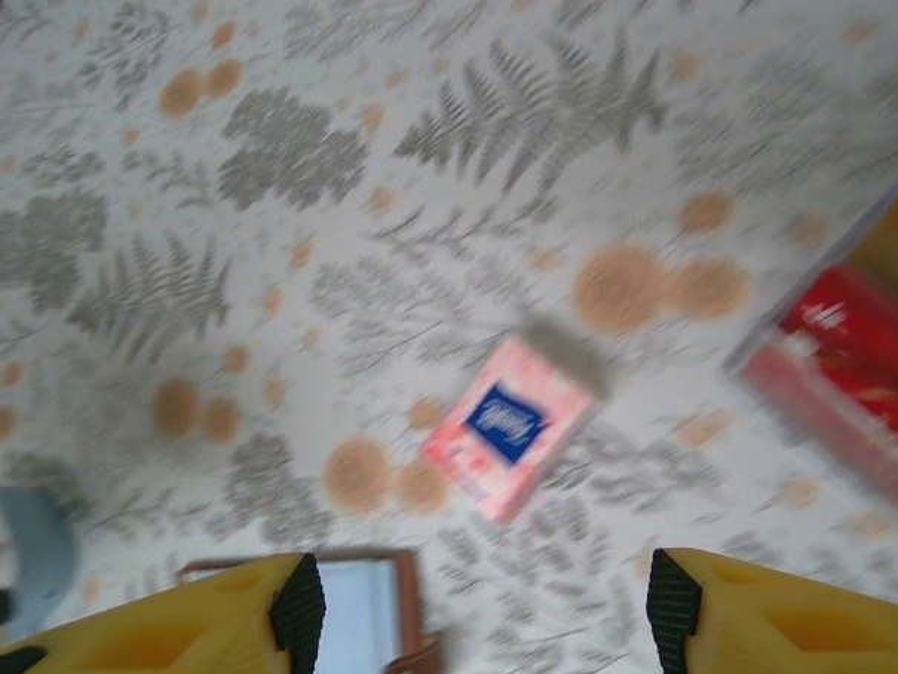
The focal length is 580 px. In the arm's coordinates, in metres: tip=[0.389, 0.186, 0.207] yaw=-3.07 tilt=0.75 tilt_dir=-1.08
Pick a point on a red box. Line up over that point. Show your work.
Red box: at (876, 386)
Spot straight below the gripper: (632, 521)
Error right in the picture ≈ 0.094 m
Error up in the picture ≈ 0.047 m
Picture right, in the arm's axes = (cos(yaw), sin(yaw)) = (cos(-3.07), sin(-3.07)) = (-0.997, -0.072)
Picture up, in the arm's axes = (-sin(yaw), cos(yaw)) = (0.072, -0.997)
Move = error right × picture right + error up × picture up = 0.094 × (-0.997, -0.072) + 0.047 × (0.072, -0.997) = (-0.090, -0.054) m
Target = tip + move = (0.389, 0.186) + (-0.090, -0.054) = (0.299, 0.132) m
Length of the move = √((-0.090)² + (-0.054)²) = 0.105 m
Already lined up (within 0.02 m)? 0.105 ≥ 0.02, so no
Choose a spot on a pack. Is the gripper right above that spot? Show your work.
Pack: at (512, 423)
Spot straight below the gripper: (632, 521)
Error right in the picture ≈ -0.047 m
Error up in the picture ≈ 0.044 m
Picture right, in the arm's axes = (cos(yaw), sin(yaw)) = (cos(-3.07), sin(-3.07)) = (-0.997, -0.072)
Picture up, in the arm's axes = (-sin(yaw), cos(yaw)) = (0.072, -0.997)
Move = error right × picture right + error up × picture up = -0.047 × (-0.997, -0.072) + 0.044 × (0.072, -0.997) = (0.050, -0.040) m
Target = tip + move = (0.389, 0.186) + (0.050, -0.040) = (0.439, 0.146) m
Length of the move = √(0.050² + (-0.040)²) = 0.064 m
Lined up (within 0.02 m)? 0.064 ≥ 0.02, so no
